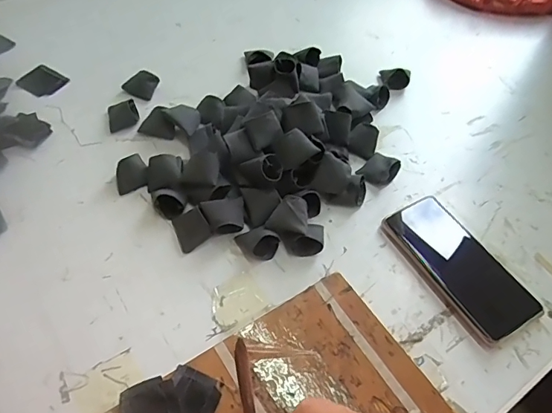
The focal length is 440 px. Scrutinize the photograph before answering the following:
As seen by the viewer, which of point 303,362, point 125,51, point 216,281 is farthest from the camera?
point 125,51

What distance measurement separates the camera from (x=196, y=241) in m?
0.45

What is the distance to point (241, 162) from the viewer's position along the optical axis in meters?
0.47

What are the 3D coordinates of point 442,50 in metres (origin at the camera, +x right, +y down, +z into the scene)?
(0.260, -0.245, 0.693)

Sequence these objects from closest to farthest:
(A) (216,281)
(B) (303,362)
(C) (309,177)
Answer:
(B) (303,362), (A) (216,281), (C) (309,177)

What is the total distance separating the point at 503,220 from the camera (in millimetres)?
496

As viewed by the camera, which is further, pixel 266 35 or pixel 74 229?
pixel 266 35

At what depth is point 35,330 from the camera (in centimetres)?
39.8

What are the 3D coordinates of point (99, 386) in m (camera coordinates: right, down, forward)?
(-0.149, 0.152, 0.374)

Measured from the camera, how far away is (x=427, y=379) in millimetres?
379

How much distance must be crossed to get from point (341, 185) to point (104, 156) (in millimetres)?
283

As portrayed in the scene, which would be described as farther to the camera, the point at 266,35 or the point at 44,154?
the point at 266,35

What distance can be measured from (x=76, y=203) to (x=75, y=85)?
204 mm

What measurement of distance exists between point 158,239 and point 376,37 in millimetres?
478

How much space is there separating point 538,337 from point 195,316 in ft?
1.06

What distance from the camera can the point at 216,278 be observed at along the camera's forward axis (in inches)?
17.27

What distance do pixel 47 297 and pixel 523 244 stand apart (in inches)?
19.35

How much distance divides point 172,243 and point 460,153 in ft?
1.21

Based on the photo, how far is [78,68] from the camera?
0.62 meters

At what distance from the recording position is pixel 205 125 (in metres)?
0.55

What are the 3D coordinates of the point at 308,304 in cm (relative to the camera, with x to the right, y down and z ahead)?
(3.0, 9.2, 41.4)

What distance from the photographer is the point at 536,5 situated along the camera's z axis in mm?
726

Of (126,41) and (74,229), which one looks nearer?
(74,229)
